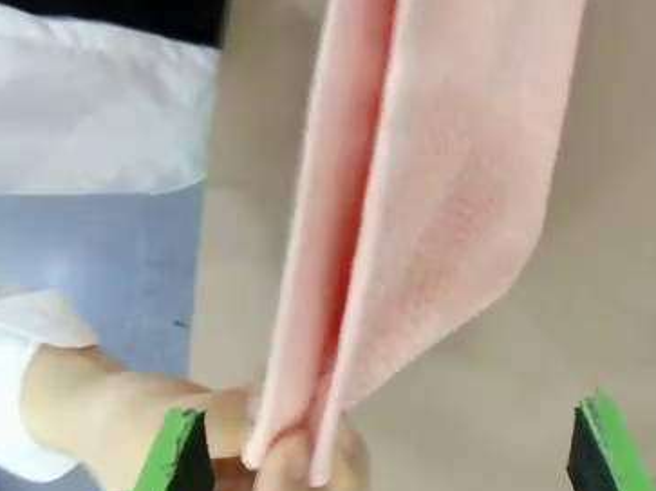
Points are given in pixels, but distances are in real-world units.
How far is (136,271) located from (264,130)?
1379 millimetres

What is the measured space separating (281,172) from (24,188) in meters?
0.251

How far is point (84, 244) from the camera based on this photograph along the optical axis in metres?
2.008

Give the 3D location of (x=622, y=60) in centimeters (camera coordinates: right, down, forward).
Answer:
(24.5, -15.7, 49.7)

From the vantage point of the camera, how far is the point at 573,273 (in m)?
0.538

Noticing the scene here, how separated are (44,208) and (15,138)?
5.650 ft

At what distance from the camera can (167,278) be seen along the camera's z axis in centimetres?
186.8

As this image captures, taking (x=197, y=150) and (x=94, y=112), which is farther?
(x=197, y=150)

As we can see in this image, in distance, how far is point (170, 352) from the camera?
1.893m

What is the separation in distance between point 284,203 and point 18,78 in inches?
11.28

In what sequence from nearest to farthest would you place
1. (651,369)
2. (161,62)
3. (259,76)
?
(651,369), (161,62), (259,76)

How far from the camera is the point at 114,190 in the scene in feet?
2.097

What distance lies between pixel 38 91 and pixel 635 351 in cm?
55.3

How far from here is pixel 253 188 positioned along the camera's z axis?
66.7 cm

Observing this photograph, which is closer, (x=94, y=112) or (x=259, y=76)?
(x=94, y=112)

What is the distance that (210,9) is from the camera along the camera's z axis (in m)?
0.643

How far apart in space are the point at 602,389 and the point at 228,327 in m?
0.389

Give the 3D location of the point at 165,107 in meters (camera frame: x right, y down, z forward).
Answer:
(-0.160, -0.134, 0.619)

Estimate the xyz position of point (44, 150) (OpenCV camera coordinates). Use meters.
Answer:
(-0.251, -0.082, 0.538)

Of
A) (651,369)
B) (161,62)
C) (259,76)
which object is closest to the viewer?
(651,369)

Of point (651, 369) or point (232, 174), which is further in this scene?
point (232, 174)

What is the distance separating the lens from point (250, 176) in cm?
66.9

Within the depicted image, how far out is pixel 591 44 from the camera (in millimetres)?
507
